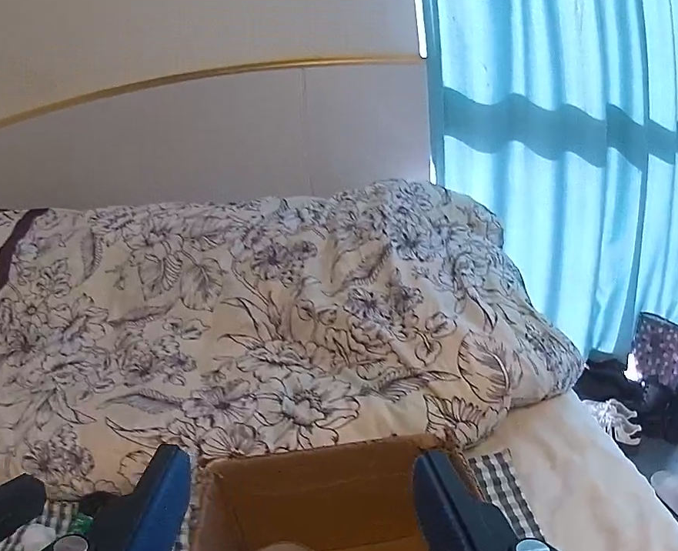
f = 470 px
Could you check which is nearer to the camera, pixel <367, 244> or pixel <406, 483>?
pixel <406, 483>

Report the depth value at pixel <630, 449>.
around 131.8 cm

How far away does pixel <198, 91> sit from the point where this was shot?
around 117.7 cm

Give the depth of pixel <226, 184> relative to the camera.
around 126.1 cm

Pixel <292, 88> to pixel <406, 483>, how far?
around 106.1 cm

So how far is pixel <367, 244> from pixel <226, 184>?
around 63.9 cm

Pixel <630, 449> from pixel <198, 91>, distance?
around 173.5 cm

